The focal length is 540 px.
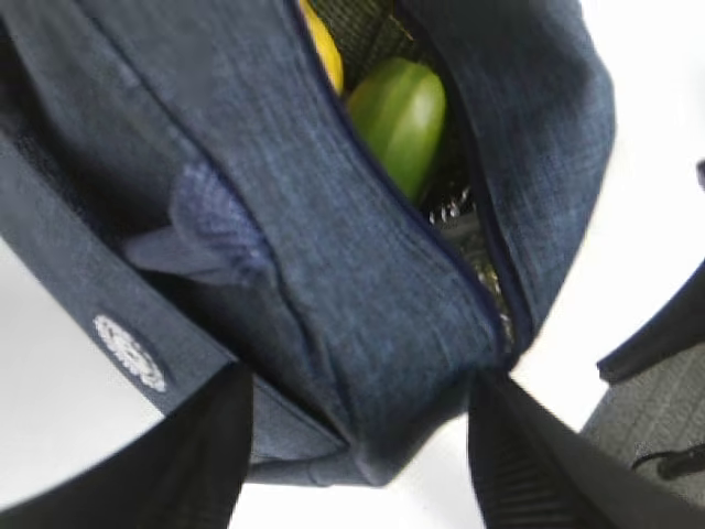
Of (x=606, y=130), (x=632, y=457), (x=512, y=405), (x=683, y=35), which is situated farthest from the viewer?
(x=632, y=457)

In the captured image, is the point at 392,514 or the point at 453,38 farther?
the point at 392,514

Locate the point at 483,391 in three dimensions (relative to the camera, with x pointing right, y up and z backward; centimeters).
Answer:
(2.6, -2.9, -10.7)

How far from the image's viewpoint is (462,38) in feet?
0.535

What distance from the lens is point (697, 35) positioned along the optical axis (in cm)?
39.9

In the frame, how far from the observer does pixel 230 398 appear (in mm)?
97

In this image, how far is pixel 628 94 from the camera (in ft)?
1.189

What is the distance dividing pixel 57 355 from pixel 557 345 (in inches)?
9.59

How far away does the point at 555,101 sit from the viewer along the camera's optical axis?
0.140 meters

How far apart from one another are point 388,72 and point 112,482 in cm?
13.7

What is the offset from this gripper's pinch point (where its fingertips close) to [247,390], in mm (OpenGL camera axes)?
(-24, 7, 12)

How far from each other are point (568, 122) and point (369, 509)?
189mm

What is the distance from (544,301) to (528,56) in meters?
0.066

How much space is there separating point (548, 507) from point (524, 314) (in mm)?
70

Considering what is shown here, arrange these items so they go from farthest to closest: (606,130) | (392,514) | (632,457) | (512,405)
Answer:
(632,457) > (392,514) > (606,130) > (512,405)

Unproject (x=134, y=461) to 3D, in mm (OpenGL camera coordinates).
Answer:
(-30, -30, -76)

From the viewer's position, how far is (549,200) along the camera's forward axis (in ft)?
0.455

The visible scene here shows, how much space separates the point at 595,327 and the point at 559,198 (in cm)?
19.5

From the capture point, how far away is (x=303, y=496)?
9.40 inches

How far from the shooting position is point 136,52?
83 mm

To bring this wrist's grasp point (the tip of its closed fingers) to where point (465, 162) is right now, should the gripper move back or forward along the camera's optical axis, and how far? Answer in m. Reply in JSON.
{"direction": "forward", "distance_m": 0.060}

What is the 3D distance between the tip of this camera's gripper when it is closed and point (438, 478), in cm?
16.1

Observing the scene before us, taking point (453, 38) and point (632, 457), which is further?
point (632, 457)

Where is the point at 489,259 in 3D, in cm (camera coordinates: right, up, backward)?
(3.8, -0.3, -14.9)

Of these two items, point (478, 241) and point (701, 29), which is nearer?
point (478, 241)

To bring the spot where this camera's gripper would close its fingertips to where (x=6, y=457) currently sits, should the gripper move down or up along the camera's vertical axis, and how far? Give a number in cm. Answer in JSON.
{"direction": "down", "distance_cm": 4.6}

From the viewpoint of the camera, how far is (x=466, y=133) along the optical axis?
0.536ft
